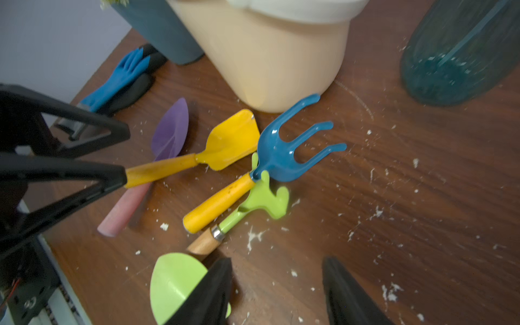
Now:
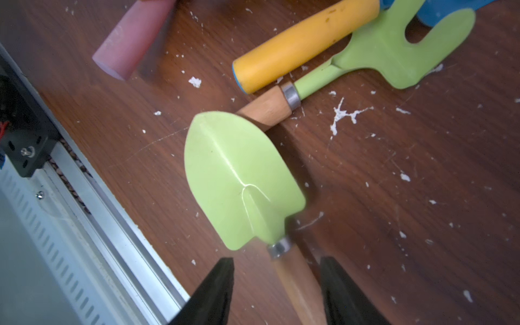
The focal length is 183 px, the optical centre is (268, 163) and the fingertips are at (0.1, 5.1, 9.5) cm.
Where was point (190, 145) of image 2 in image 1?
[154, 278]
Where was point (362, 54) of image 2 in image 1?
[257, 199]
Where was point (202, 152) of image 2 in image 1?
[161, 283]
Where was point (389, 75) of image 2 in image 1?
[272, 211]
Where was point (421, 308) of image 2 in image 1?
out of view
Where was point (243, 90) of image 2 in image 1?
[190, 232]
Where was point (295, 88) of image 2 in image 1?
[219, 228]
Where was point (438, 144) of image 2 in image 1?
[307, 247]
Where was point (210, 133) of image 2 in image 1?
[167, 269]
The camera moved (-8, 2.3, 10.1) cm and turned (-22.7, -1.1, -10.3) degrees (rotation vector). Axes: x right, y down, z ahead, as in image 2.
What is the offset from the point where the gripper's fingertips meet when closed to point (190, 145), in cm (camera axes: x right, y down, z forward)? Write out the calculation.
Same point in image 1: (154, 278)
Lens distortion: small, but non-square pixels can throw off triangulation
Depth: about 13.7 cm
Right of the camera = (x - centre x) * depth / focal length = (190 - 268) * 13.7 / 183 = -5.8 cm
Down from the camera = (y - centre y) * depth / focal length = (145 - 163) * 13.7 / 183 = -1.3 cm
From the fingertips = (right, down, depth) - fingertips = (-5.8, -1.3, 13.7) - (0.1, 5.1, 9.5) = (-5.9, -6.4, 4.2) cm
Is that point where the fingertips would close? no
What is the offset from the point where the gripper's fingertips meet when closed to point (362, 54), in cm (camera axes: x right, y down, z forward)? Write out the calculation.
Same point in image 1: (257, 199)
Lens distortion: small
Corrected for the turn = (257, 199) rotated by (22.7, 1.1, 10.3) degrees = (261, 124)
Disparity in x = 261 - 362 = -101 px
Pixels from centre = 261 - 268 = -7 px
Depth = (focal length * move right - pixels from centre * move ahead) / disparity = (183 * (-8) - (-7) * 10.1) / (-101) = (-1464 - (-70.7)) / (-101) = -1393.3 / (-101) = 13.8 cm
Right of the camera: about 7.1 cm
Down from the camera: about -7.7 cm
From the fingertips = (right, down, depth) - fingertips = (7.1, -7.7, 13.8) - (0.1, 5.1, 9.5) = (7.0, -12.8, 4.3) cm
Is that point where the fingertips would close? no
